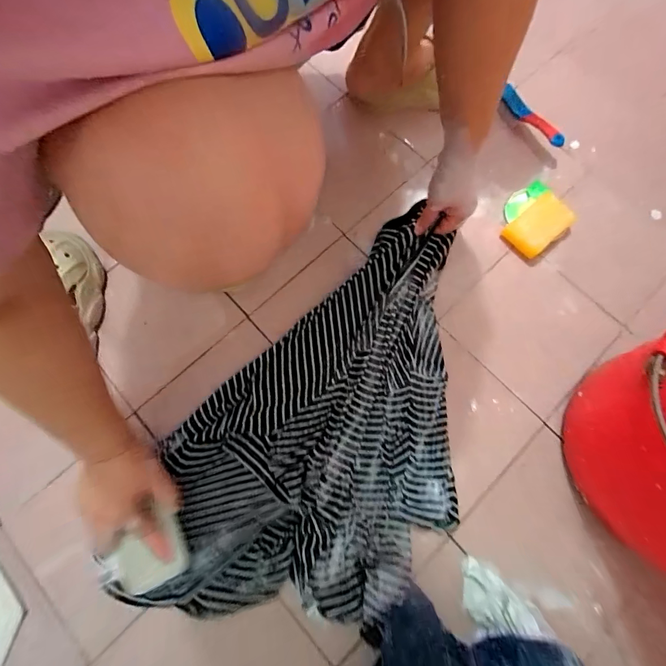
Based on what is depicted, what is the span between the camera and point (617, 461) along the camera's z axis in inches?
14.52

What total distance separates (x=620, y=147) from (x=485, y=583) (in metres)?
0.74

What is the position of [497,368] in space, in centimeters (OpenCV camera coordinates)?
(24.0, 5.2, 48.9)

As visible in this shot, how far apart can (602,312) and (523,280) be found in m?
0.12

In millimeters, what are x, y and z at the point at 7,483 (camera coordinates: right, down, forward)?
(-444, 205, 456)

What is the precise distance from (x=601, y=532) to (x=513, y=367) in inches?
9.04

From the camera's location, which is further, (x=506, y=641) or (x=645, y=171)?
(x=645, y=171)

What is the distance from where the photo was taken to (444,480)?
0.44 metres

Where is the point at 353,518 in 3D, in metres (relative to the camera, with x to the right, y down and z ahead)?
(0.027, 0.239, 0.431)

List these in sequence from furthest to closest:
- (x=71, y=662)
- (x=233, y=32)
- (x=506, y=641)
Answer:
1. (x=71, y=662)
2. (x=506, y=641)
3. (x=233, y=32)

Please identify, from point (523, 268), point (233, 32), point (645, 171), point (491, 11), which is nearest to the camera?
point (233, 32)

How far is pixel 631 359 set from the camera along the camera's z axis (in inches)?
14.47

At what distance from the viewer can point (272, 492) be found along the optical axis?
0.44m

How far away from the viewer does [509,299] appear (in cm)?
51.7

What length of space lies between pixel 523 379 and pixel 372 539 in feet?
1.00

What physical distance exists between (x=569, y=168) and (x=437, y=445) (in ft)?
1.72

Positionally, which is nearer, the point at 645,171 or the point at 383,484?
the point at 383,484

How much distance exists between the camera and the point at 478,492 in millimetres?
454

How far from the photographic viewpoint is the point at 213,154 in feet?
0.68

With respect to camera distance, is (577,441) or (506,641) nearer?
(506,641)

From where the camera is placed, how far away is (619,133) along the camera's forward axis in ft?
1.99

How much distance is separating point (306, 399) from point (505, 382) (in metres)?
0.29

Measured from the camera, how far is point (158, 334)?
19.73 inches
